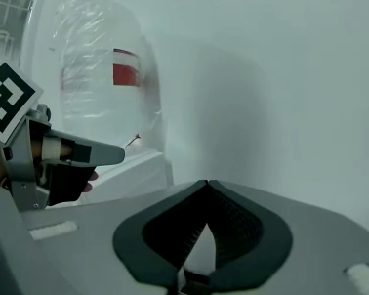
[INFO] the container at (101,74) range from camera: 0.323 metres.
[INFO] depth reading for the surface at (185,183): 0.542 metres.
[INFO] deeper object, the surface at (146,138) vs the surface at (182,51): The surface at (146,138).
